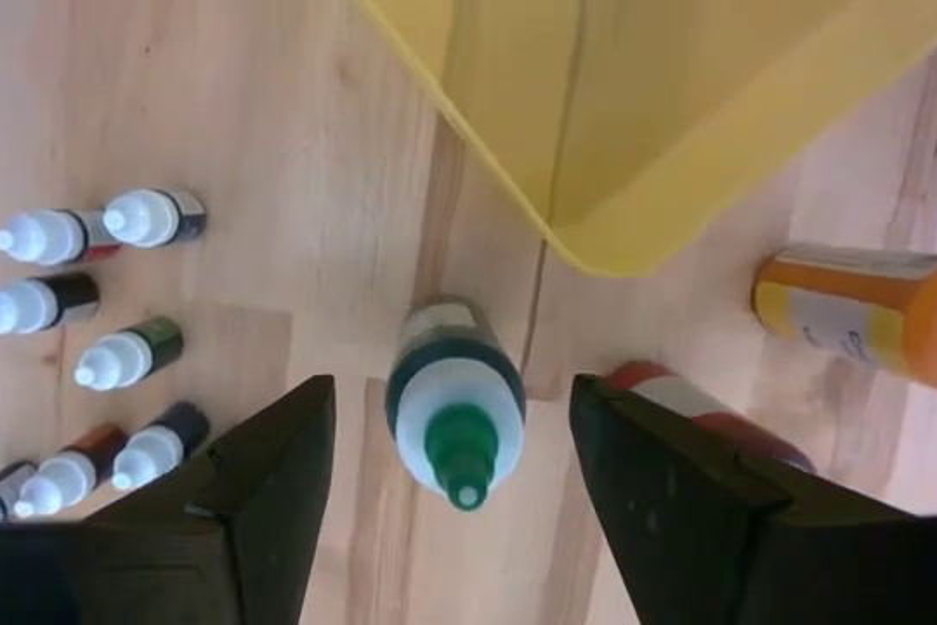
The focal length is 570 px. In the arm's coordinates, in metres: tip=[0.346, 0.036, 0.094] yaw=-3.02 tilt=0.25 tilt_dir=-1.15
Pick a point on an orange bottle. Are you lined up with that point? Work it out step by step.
Orange bottle: at (871, 302)
Going straight down, the gripper lands at: (464, 392)
Offset right in the image ≈ 0.110 m
Offset up in the image ≈ 0.016 m
Image right, in the arm's axes = (cos(yaw), sin(yaw)) = (cos(-3.02), sin(-3.02)) = (-0.993, -0.121)
Image up, in the arm's axes = (-sin(yaw), cos(yaw)) = (0.121, -0.993)
Move = offset right × image right + offset up × image up = 0.110 × (-0.993, -0.121) + 0.016 × (0.121, -0.993) = (-0.107, -0.029) m
Target = tip + move = (0.346, 0.036) + (-0.107, -0.029) = (0.239, 0.007) m
Length of the move = √((-0.107)² + (-0.029)²) = 0.111 m
Lined up (within 0.02 m)? 0.111 ≥ 0.02, so no
